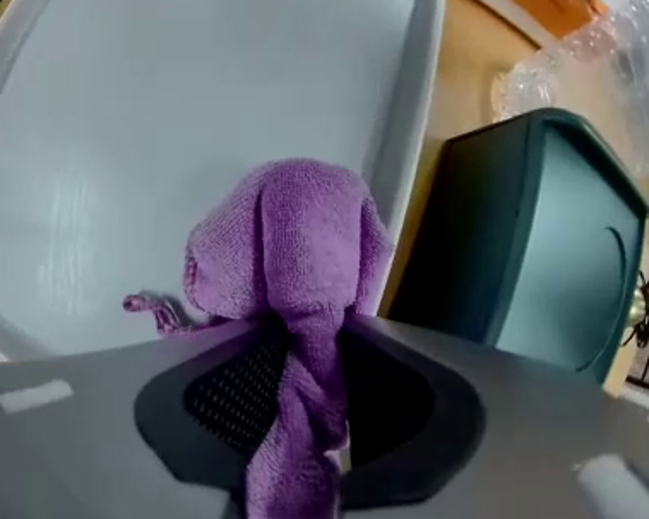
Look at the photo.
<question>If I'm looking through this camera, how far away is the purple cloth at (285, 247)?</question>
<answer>3.7 inches.</answer>
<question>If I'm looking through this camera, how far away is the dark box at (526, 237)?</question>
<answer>3.4 inches.</answer>
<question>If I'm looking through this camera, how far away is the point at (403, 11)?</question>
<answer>4.5 inches.</answer>
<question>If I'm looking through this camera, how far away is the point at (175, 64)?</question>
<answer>4.1 inches.</answer>
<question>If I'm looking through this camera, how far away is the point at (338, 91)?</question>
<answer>4.9 inches.</answer>
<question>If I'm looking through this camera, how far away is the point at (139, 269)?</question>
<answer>5.1 inches.</answer>
